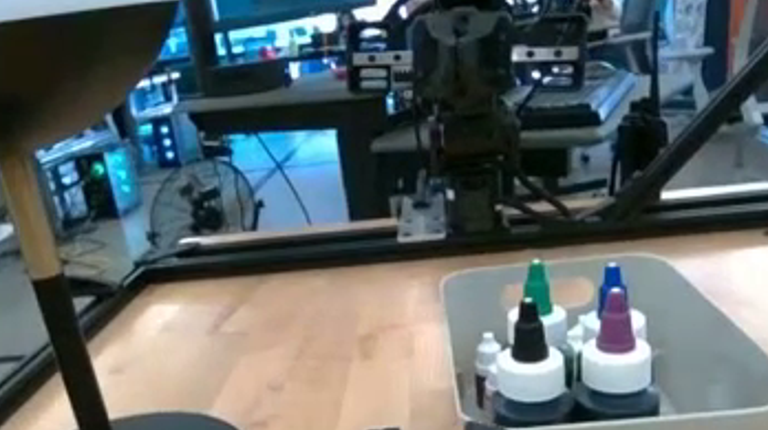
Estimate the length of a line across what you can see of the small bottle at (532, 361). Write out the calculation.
Actual size: about 5.0 cm
Edges: (532, 301), (532, 426)
Size in pixels = 426 - 301 = 125 px
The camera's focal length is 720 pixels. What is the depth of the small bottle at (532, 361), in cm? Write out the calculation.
Distance from the camera = focal length * actual size / size in pixels = 720 * 5.0 / 125 = 28.8 cm
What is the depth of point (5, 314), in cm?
331.9
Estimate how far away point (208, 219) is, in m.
3.368
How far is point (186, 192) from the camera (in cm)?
344.6
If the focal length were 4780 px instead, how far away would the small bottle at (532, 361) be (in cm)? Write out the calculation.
Distance from the camera = focal length * actual size / size in pixels = 4780 * 5.0 / 125 = 191.2 cm
